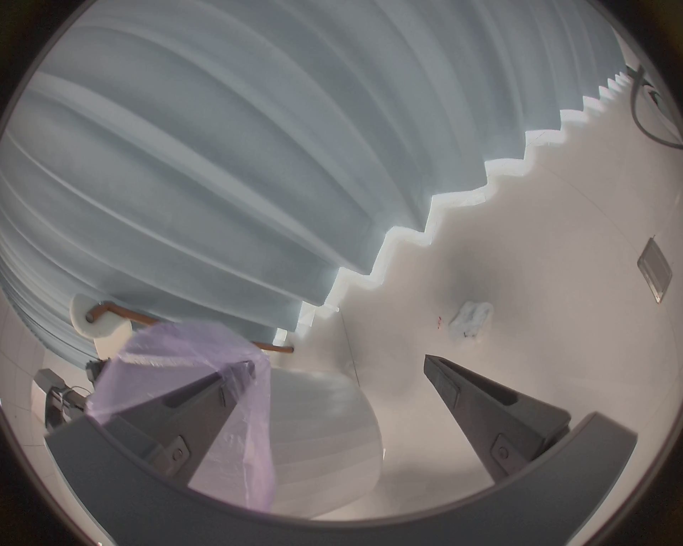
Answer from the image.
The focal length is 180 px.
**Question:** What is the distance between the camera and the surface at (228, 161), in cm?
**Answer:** 27.9 centimeters.

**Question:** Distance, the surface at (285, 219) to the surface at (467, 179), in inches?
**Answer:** 19.5 inches.

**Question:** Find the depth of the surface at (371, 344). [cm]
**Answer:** 50.6 centimeters.

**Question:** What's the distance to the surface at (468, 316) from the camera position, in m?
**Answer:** 0.328 meters.

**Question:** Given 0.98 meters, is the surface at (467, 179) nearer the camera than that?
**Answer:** Yes.

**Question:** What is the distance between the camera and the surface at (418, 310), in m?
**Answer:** 0.463 meters.

